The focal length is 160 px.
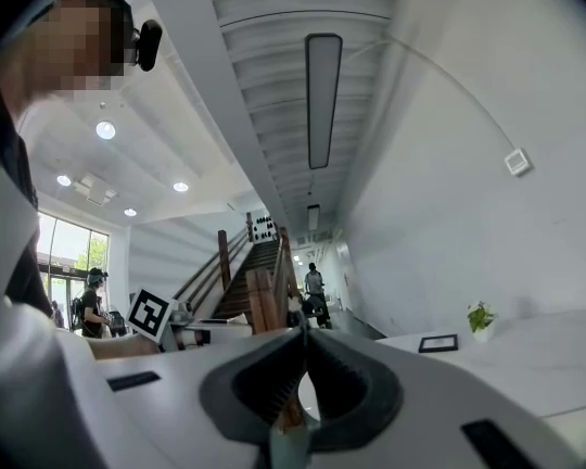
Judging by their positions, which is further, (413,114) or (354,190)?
(354,190)

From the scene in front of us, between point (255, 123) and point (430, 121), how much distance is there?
4.918 ft

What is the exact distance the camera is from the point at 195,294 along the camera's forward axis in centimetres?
240.2

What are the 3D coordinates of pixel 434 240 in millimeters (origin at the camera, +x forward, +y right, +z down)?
(928, 1012, 27)

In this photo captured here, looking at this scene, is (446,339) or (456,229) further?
(456,229)

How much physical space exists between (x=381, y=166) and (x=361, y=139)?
0.539 metres

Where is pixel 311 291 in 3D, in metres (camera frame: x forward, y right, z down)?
(3.944, 0.469, 1.441)

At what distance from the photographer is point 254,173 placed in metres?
1.929

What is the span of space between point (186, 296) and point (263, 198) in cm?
193.3

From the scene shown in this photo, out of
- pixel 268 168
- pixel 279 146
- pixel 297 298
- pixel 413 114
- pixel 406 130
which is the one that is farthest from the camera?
pixel 297 298

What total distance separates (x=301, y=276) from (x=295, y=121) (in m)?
3.917

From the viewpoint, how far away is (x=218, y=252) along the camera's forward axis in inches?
142.52

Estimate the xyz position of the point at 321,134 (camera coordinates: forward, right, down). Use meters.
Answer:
(1.303, 0.236, -0.881)

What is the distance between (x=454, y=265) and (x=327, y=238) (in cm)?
374.7

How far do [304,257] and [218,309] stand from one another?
2.750 metres

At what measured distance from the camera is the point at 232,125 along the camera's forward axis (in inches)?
49.31

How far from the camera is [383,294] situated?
195.1 cm

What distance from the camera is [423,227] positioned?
1034mm

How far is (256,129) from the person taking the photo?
61.61 inches

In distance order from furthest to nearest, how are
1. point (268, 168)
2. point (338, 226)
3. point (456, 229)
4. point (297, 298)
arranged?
point (338, 226)
point (297, 298)
point (268, 168)
point (456, 229)

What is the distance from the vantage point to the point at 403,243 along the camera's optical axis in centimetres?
136.4

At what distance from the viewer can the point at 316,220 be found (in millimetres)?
3419
